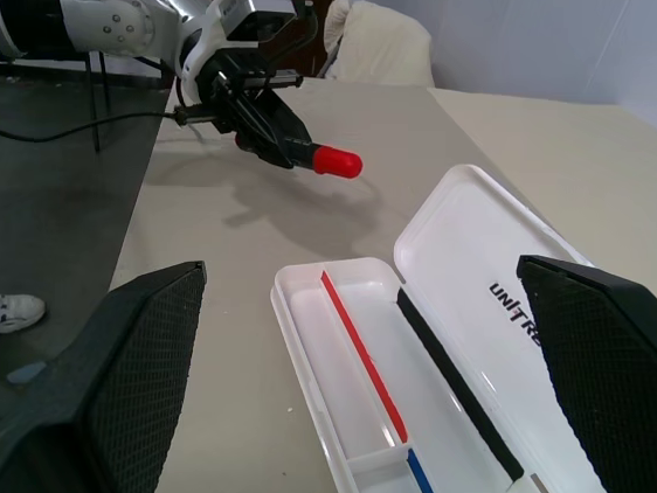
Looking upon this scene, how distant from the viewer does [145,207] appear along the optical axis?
1.241ft

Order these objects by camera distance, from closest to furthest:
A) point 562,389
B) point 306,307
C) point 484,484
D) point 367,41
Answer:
point 562,389, point 484,484, point 306,307, point 367,41

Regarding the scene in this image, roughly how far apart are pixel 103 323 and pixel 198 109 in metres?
0.303

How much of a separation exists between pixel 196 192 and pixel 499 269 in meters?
0.263

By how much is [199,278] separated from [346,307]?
0.714 ft

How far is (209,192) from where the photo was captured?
0.406m

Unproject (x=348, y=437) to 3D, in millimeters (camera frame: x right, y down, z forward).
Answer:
(11, 99, 241)

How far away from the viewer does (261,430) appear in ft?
0.782

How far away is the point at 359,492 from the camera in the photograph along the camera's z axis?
218 mm

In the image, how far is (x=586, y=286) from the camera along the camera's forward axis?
78 millimetres

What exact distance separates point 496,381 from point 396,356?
60 mm

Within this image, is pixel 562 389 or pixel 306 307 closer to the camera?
pixel 562 389

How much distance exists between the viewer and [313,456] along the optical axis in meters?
0.231

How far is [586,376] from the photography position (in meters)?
0.078

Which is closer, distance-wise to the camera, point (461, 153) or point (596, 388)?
point (596, 388)

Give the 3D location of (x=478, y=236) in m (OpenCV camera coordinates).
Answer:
(0.089, -0.006, 0.273)

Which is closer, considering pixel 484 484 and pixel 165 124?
pixel 484 484

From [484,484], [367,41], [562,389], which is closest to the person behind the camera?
[562,389]

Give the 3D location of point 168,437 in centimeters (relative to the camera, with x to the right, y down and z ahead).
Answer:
(-2.7, 3.3, 7.9)

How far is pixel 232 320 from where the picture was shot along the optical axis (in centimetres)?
29.3

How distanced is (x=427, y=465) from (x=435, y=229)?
141 mm

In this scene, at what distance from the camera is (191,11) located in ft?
1.136

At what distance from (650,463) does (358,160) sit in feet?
0.844
